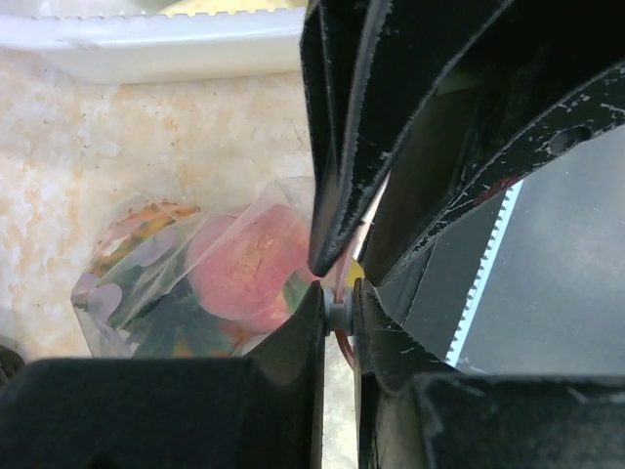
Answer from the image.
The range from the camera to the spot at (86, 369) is 3.5cm.
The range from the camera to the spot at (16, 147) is 37.9cm.
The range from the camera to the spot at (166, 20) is 24.9cm.
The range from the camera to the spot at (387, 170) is 10.1cm.
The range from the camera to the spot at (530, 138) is 8.8cm.
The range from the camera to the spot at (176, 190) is 39.2cm.
